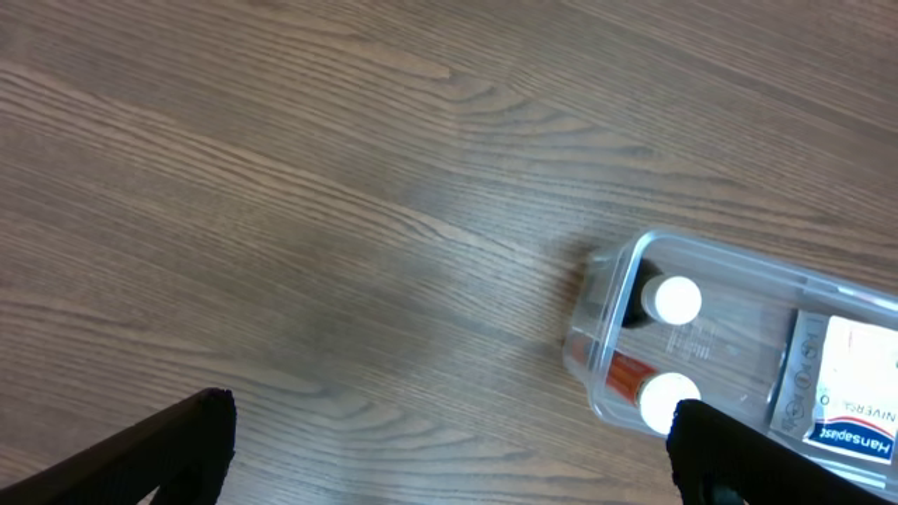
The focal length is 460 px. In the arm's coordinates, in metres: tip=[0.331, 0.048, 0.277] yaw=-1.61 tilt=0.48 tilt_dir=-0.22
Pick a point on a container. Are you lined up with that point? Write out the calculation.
Container: pixel (724, 349)
Spot straight below the gripper: (416, 298)
Gap right in the picture ≈ 0.274 m
Gap up in the picture ≈ -0.045 m
Picture right, in the arm's axes = (cos(yaw), sin(yaw)) = (cos(-1.61), sin(-1.61)) = (-0.039, -0.999)
Picture up, in the arm's axes = (-sin(yaw), cos(yaw)) = (0.999, -0.039)
Move = gap right * picture right + gap up * picture up = 0.274 * (-0.039, -0.999) + (-0.045) * (0.999, -0.039) = (-0.056, -0.272) m
Goal = tip + move = (0.331, 0.048) + (-0.056, -0.272) = (0.275, -0.224) m
Length of the move = sqrt((-0.056)^2 + (-0.272)^2) = 0.278 m
Lined up (within 0.02 m)? 0.278 >= 0.02, so no
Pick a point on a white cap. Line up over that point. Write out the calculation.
White cap: pixel (668, 387)
Spot straight below the gripper: (416, 298)
Gap right in the picture ≈ 0.147 m
Gap up in the picture ≈ -0.042 m
Picture right, in the arm's axes = (cos(yaw), sin(yaw)) = (cos(-1.61), sin(-1.61)) = (-0.039, -0.999)
Picture up, in the arm's axes = (-sin(yaw), cos(yaw)) = (0.999, -0.039)
Move = gap right * picture right + gap up * picture up = 0.147 * (-0.039, -0.999) + (-0.042) * (0.999, -0.039) = (-0.048, -0.145) m
Goal = tip + move = (0.331, 0.048) + (-0.048, -0.145) = (0.283, -0.097) m
Length of the move = sqrt((-0.048)^2 + (-0.145)^2) = 0.153 m
Lined up to begin with (within 0.02 m)? 0.153 >= 0.02, so no
